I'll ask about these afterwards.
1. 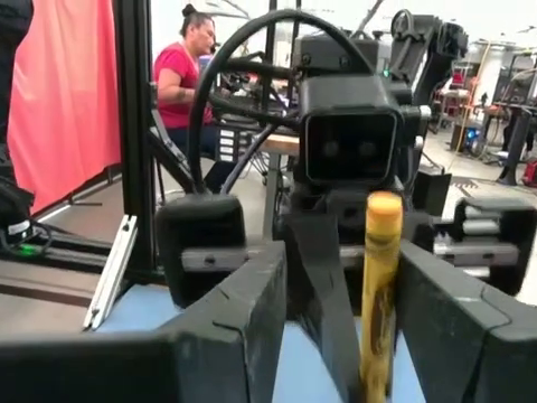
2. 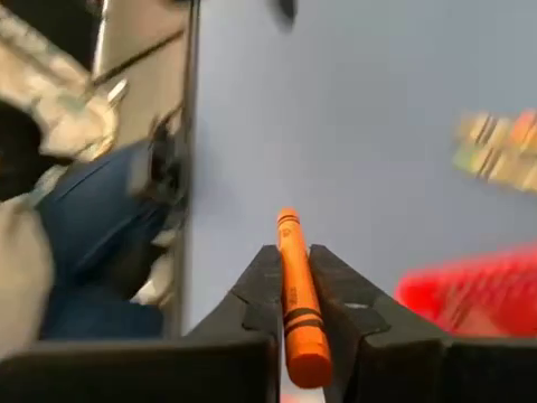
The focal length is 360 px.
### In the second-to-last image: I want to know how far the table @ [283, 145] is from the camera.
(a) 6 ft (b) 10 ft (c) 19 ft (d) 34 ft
a

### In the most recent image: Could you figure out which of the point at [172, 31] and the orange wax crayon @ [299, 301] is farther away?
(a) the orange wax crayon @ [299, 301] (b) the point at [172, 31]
b

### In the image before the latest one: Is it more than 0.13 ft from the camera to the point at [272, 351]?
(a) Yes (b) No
a

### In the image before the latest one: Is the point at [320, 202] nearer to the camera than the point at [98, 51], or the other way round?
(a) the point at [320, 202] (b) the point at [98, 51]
a

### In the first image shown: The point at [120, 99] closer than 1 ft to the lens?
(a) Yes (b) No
b

